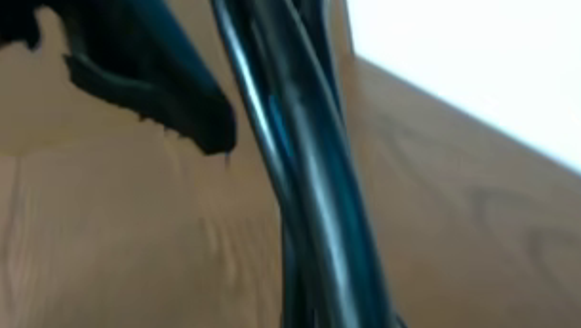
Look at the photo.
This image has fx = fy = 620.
### Checking: how far is pixel 254,317 from my camera right now? Tell me briefly.
Estimated at 0.498 m.

### Checking: how far is pixel 360,60 from my camera right now? Tell me briefly.
Estimated at 1.025 m.

### Checking: how far is pixel 526,189 from my camera right now? Tell me briefly.
Estimated at 0.576 m.

### Checking: how far is pixel 109,269 from my camera right now? Tell me briefly.
Estimated at 0.610 m.

### Checking: how far is pixel 446,44 from my camera right now? Tell me briefly.
Estimated at 0.762 m.

